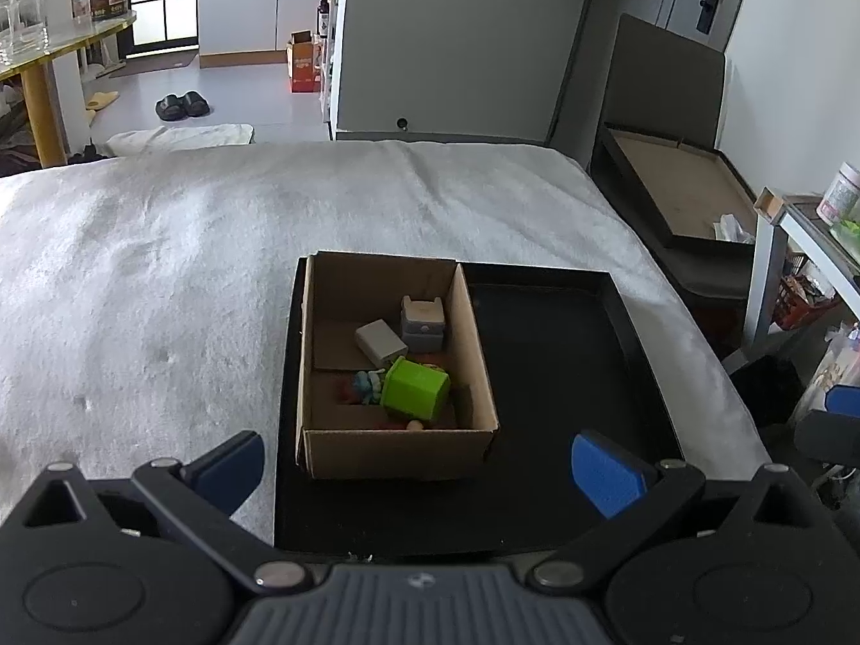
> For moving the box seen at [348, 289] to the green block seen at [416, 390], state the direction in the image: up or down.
down
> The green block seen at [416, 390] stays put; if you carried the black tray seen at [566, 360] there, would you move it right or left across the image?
left
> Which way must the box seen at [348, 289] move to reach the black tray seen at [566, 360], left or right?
right
